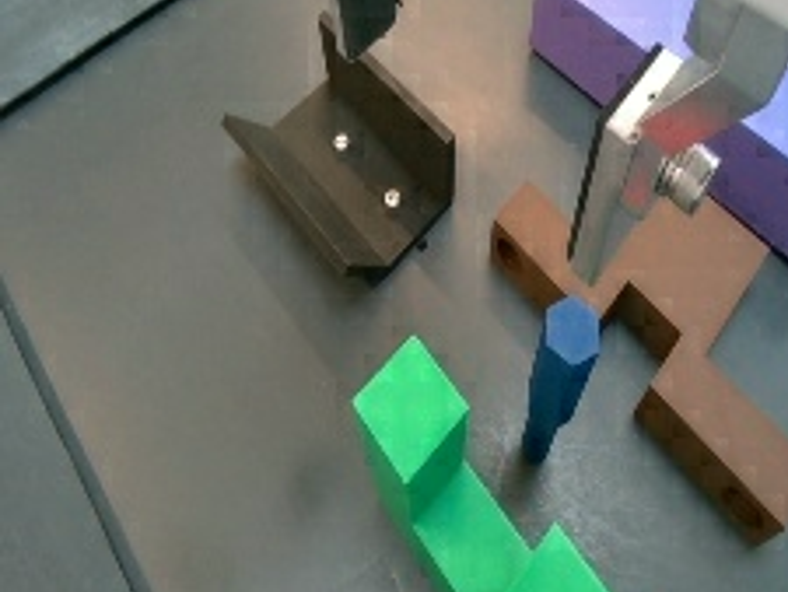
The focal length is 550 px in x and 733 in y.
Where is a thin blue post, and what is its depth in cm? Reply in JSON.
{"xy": [569, 352], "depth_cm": 20.1}
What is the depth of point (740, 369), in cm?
30.4
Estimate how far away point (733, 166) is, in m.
0.329
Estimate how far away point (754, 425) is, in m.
0.259
